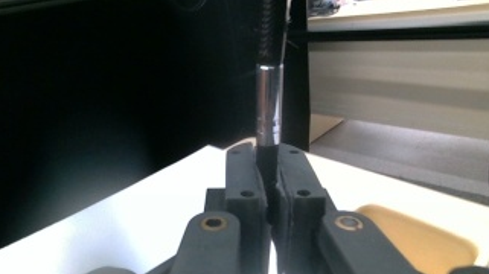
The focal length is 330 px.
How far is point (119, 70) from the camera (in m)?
1.167
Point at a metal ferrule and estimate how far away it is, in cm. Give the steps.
Location: (268, 72)
Endpoints: (269, 66), (269, 145)
Size in pixels = 145 - 66 = 79 px
Physical size ≈ 2.1 cm
Distance = focal length × physical size / size in pixels = 330 × 2.1 / 79 = 8.8 cm
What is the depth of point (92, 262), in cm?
39.3
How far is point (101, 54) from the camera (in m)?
1.119
